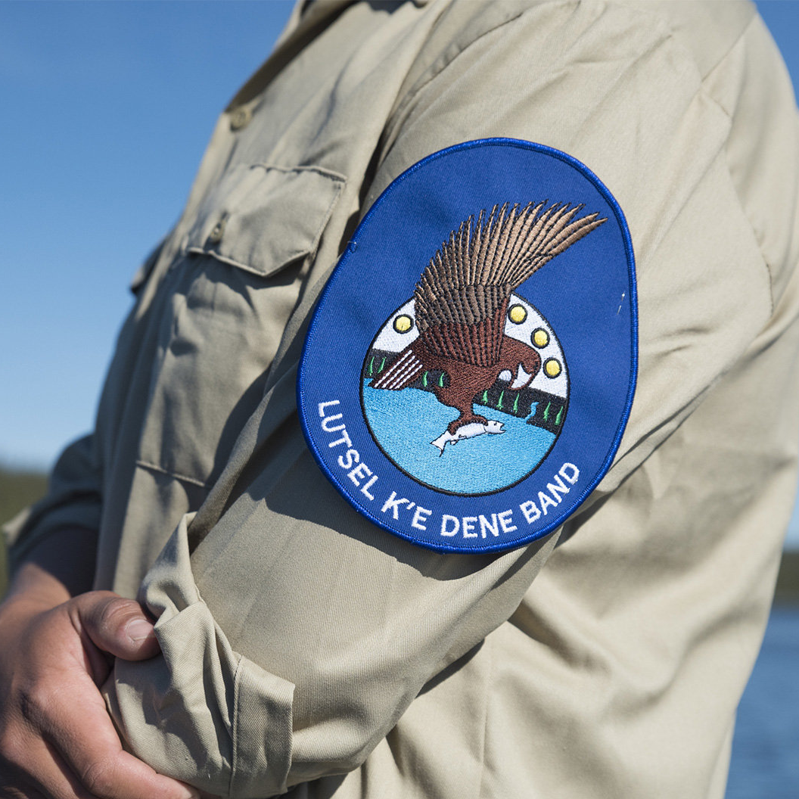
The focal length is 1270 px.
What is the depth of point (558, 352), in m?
0.499
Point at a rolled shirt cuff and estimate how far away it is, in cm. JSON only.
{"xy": [201, 696], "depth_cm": 49.0}
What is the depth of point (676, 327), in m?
0.515
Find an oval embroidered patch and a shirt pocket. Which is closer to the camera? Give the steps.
Oval embroidered patch: at (477, 349), depth ≈ 49.9 cm
Shirt pocket: at (229, 312), depth ≈ 56.8 cm
Comparison: 49.9 < 56.8
Closer: oval embroidered patch
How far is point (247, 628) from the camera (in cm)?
49.8
